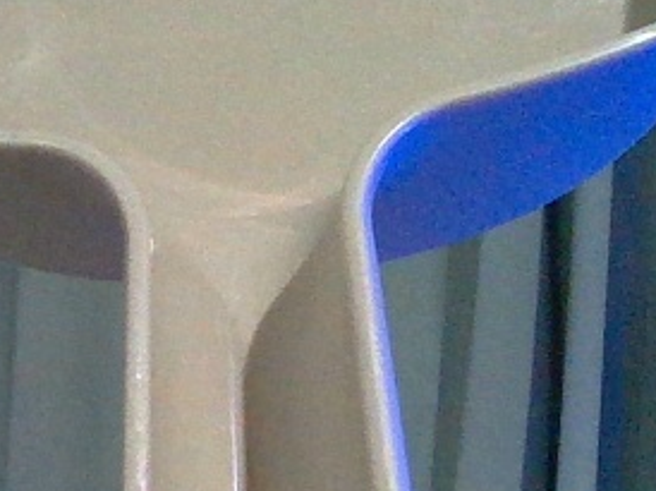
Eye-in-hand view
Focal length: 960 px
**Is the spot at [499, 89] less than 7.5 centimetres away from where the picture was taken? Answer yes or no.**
No.

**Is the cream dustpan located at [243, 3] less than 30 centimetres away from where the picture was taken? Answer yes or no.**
Yes.

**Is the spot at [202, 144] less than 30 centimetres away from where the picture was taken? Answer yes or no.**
Yes.

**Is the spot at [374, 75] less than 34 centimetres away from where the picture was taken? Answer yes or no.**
Yes.

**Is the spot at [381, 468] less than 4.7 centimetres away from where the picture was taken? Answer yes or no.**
No.

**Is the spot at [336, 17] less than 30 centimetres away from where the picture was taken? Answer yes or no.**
Yes.

